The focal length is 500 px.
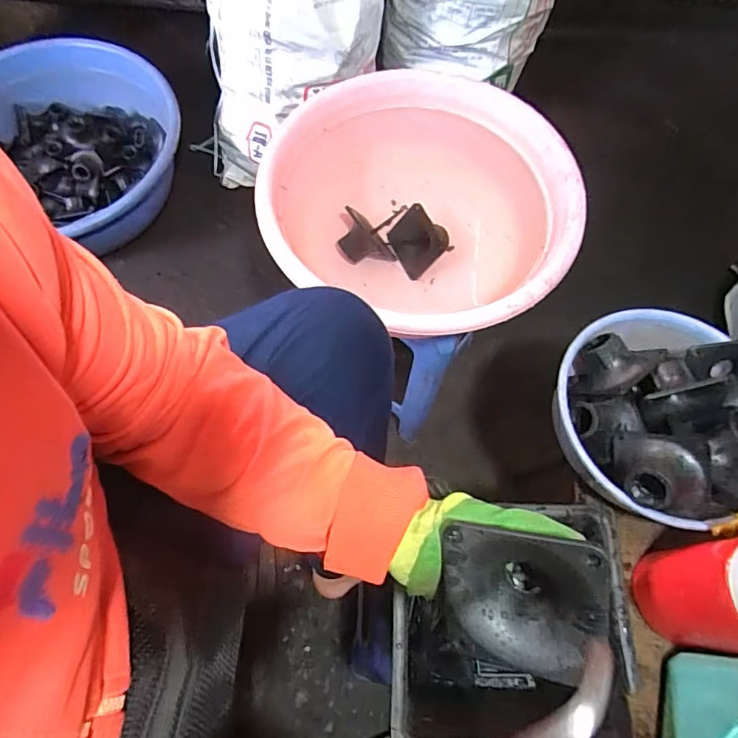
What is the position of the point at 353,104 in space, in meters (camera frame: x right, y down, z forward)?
(-0.026, -0.401, 0.762)

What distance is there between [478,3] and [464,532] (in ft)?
4.066

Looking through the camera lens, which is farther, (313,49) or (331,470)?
(313,49)

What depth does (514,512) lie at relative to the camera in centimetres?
33.2

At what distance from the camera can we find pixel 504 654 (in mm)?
320

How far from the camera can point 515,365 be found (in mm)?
1273

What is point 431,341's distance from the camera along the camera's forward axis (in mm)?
773

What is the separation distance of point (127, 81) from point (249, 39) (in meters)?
0.464

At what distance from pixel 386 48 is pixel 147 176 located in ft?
2.452

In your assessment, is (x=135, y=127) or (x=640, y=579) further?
(x=135, y=127)

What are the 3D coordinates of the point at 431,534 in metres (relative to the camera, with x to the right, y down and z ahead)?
(0.040, 0.107, 0.329)

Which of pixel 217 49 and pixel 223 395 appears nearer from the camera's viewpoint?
pixel 223 395

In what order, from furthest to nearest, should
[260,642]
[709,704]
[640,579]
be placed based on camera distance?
1. [260,642]
2. [640,579]
3. [709,704]

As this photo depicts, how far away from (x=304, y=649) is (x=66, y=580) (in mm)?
869

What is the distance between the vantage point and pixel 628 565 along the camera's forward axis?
0.629m

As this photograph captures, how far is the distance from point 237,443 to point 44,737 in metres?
0.176

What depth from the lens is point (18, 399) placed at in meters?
0.179

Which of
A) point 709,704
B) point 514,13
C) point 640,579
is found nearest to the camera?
point 709,704

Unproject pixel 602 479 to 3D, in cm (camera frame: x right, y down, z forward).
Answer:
(26.5, 12.7, 60.0)

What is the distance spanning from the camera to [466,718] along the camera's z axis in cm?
63.4

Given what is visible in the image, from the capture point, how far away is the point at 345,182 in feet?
2.475

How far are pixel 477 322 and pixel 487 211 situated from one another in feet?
0.824

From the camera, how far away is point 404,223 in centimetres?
73.8
